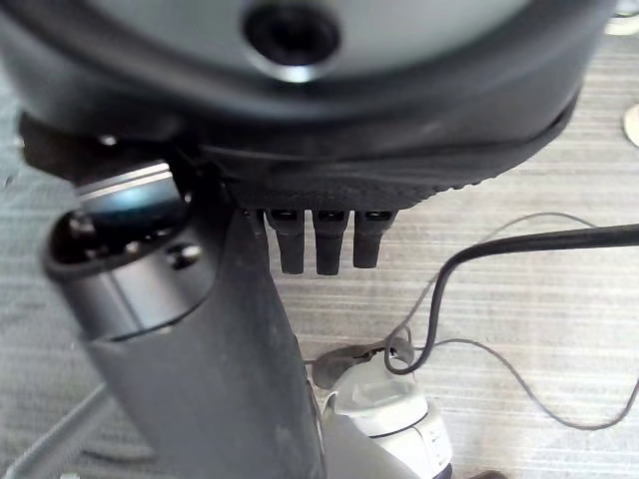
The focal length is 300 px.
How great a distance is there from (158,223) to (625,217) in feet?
2.754

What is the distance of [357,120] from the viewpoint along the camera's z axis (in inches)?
2.13

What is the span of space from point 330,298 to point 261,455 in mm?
556

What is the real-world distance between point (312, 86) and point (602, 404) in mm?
837

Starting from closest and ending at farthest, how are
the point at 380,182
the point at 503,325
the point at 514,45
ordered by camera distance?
the point at 514,45 → the point at 380,182 → the point at 503,325

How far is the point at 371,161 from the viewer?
0.063 meters

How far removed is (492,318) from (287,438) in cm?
64.3

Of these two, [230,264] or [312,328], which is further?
[312,328]

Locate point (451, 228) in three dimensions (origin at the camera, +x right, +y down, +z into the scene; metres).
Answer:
(0.271, -0.046, 0.616)

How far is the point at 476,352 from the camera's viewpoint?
60.2 cm

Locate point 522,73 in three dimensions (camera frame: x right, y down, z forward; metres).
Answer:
(0.035, -0.031, 0.052)

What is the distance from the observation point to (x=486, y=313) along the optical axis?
608 mm

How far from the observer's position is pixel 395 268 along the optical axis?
618mm

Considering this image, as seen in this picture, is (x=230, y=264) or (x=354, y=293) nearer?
(x=230, y=264)

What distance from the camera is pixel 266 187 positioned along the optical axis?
0.076 m

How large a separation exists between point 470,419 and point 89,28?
2.419 ft

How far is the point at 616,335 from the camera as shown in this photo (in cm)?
59.0

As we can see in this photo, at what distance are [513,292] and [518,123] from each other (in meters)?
0.662

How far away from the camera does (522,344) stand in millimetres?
599

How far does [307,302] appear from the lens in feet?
2.065

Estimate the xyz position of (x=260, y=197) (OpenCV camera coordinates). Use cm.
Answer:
(-1.6, -1.5, 8.2)

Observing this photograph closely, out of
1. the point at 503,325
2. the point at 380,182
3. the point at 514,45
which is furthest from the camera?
the point at 503,325
